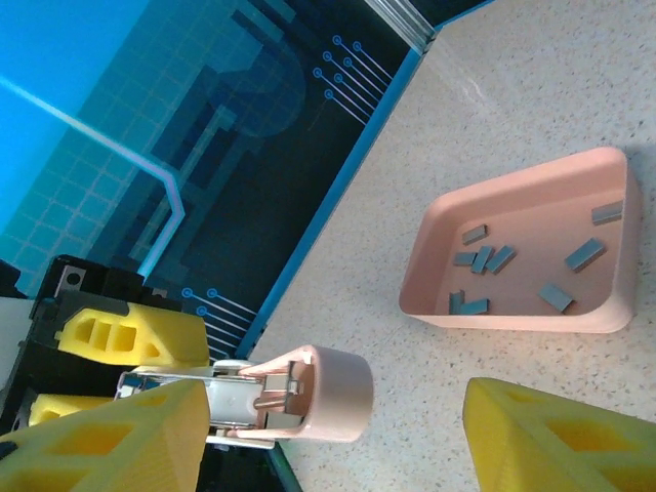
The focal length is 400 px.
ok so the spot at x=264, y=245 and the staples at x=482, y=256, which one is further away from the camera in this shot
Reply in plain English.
Checking the spot at x=264, y=245 against the staples at x=482, y=256, the farther from the camera turns out to be the spot at x=264, y=245.
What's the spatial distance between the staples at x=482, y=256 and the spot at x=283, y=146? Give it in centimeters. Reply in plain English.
Going straight from the staples at x=482, y=256 to the spot at x=283, y=146 covers 47.7 centimeters.
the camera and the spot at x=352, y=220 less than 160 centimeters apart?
yes
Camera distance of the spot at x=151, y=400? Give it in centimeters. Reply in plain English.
Along the camera's viewing axis, the spot at x=151, y=400 is 7.9 centimeters out.
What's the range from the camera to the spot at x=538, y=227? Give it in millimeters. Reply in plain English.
The spot at x=538, y=227 appears at a camera distance of 340 millimeters.
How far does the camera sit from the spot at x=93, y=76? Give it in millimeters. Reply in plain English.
The camera sees the spot at x=93, y=76 at a depth of 599 millimeters.
